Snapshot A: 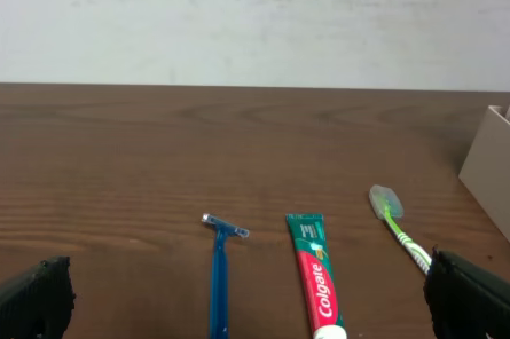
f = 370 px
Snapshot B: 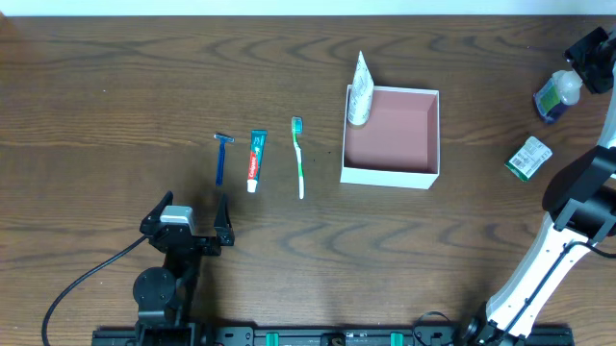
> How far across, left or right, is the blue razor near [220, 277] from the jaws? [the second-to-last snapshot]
Left by 0.6 inches
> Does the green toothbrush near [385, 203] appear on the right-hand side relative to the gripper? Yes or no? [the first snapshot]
Yes
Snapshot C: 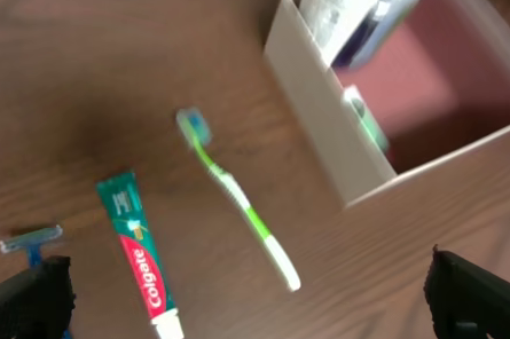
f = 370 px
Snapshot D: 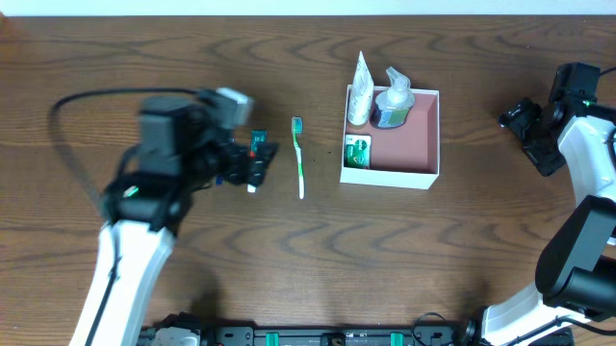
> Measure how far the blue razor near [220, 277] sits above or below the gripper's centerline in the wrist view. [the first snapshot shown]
Down by 6.1 inches
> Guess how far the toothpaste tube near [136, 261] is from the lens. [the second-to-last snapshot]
Approx. 11.7 inches
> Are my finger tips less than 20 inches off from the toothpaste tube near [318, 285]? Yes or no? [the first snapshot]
Yes
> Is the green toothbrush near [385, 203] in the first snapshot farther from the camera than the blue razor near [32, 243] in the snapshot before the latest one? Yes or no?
Yes
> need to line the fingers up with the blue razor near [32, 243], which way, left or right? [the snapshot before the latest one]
Left
